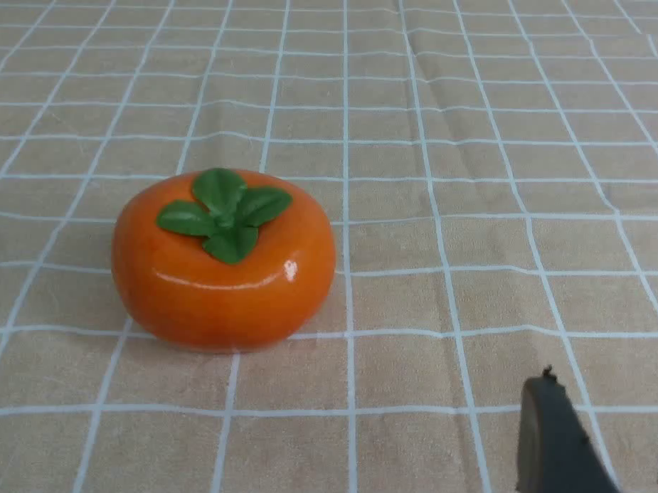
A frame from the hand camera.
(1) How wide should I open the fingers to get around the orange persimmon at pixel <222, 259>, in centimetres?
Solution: 8.7 cm.
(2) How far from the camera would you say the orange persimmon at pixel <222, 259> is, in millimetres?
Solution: 241 mm.
